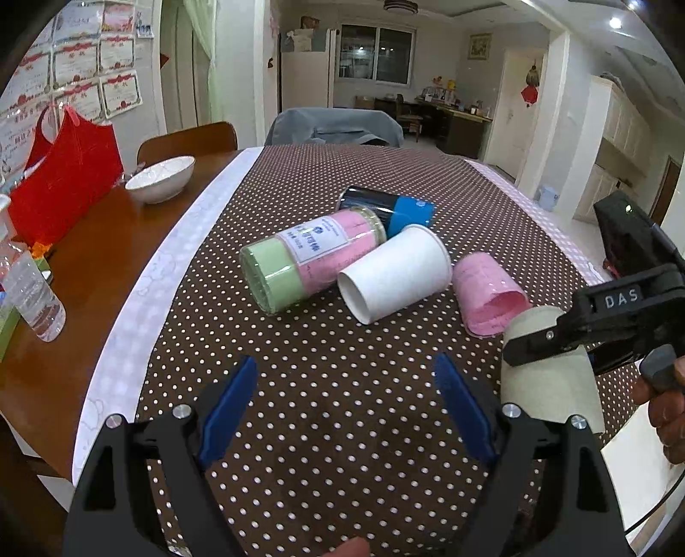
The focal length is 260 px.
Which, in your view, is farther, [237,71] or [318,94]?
[318,94]

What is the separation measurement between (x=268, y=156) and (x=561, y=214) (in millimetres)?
3451

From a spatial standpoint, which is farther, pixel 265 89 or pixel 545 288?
pixel 265 89

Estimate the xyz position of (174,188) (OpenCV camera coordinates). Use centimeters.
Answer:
(-33.6, -19.3, 41.5)

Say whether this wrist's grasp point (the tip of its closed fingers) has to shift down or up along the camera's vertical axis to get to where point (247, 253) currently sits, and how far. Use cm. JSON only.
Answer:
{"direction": "up", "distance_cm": 6.3}

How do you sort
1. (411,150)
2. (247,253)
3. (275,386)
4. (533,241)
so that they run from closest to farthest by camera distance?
1. (275,386)
2. (247,253)
3. (533,241)
4. (411,150)

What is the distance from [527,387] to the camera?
0.13 m

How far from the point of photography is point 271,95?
7.292 ft

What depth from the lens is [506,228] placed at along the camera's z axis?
1.299ft

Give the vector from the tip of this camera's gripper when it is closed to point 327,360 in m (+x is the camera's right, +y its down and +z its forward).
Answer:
(-0.013, 0.025, 0.078)

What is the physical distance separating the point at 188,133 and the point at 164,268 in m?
0.76

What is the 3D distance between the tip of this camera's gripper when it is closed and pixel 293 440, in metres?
0.09

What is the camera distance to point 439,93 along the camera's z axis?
3698 mm

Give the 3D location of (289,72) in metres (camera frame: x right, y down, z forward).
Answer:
(-0.745, -2.879, 2.625)

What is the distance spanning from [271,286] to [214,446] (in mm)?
149

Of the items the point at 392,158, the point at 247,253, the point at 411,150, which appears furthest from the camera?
the point at 411,150

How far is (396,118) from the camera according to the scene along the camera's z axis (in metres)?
3.67

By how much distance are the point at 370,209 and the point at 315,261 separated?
0.09 metres

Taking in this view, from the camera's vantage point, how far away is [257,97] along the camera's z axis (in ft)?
5.57

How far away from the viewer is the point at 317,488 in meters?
0.13

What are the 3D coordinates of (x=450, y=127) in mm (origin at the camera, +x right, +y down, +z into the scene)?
(1531, -2302, 3102)

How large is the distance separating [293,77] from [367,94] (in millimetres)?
1721

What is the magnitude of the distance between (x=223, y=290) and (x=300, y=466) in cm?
18.9

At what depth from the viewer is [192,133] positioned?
0.71 metres

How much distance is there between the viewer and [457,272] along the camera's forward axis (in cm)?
24.4

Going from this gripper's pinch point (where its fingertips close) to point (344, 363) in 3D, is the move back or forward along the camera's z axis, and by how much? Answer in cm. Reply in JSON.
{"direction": "forward", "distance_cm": 7.7}

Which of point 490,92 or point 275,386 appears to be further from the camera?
point 490,92
